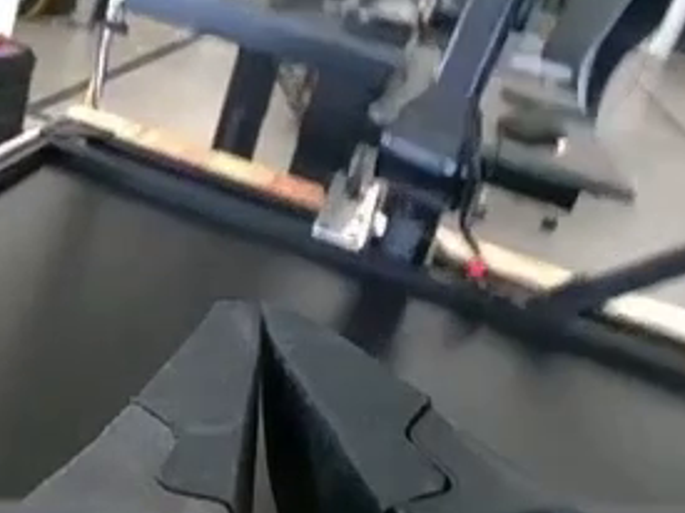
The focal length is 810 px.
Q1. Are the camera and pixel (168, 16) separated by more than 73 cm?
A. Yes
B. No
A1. A.

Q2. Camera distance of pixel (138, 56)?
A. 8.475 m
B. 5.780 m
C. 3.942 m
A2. C.

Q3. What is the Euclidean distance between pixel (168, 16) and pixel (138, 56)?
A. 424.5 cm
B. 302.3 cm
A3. B.

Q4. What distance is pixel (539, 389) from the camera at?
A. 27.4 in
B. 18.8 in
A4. A.

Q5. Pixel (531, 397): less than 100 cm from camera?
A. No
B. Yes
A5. B.

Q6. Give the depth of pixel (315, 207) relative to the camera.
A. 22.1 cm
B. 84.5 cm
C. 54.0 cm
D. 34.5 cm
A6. B.

